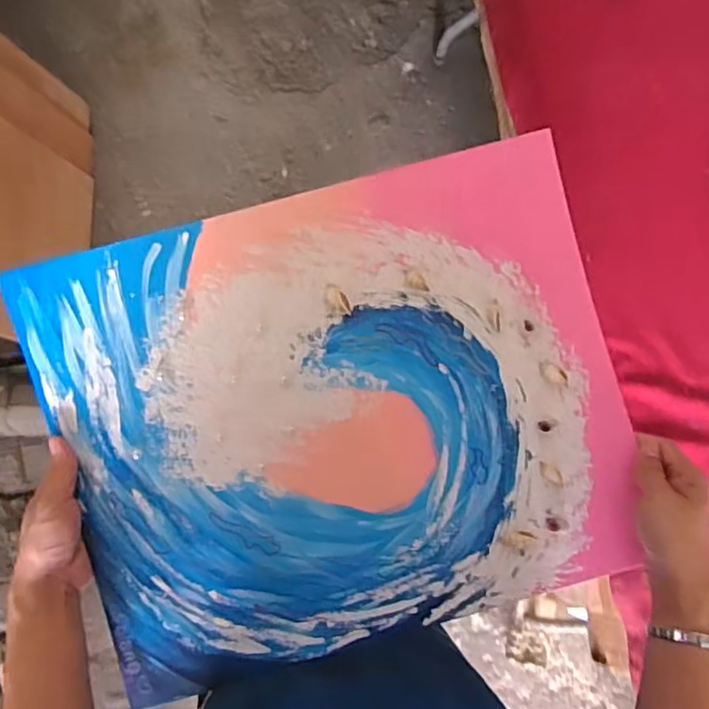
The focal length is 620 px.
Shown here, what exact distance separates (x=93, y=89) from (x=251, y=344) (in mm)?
1384

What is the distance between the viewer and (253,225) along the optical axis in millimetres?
542

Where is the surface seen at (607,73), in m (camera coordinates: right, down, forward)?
(0.327, -0.359, 0.857)

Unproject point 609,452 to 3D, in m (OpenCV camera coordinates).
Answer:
(0.226, 0.089, 0.550)

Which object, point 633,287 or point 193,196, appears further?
point 193,196

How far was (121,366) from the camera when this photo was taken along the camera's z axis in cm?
53.5

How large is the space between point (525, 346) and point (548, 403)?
55mm

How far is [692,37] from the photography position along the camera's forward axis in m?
0.872

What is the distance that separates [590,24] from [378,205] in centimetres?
51.2

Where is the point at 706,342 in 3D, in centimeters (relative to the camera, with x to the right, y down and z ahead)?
(42.7, -1.1, 77.1)

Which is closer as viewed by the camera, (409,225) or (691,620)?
(691,620)

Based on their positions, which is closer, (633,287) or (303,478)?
(303,478)

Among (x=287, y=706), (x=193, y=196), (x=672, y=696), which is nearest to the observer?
(x=672, y=696)

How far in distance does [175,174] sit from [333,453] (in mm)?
1252

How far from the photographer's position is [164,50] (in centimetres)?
167.9

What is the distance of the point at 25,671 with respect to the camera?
44.9 cm

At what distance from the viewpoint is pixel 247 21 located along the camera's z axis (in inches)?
68.06

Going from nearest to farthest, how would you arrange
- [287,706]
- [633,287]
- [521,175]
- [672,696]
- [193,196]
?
1. [672,696]
2. [287,706]
3. [521,175]
4. [633,287]
5. [193,196]

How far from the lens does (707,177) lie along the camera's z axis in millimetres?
838

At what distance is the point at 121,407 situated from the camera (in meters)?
0.533

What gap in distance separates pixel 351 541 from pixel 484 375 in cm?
19.1

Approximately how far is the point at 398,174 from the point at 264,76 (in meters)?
1.271

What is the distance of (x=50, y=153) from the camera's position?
1456 mm
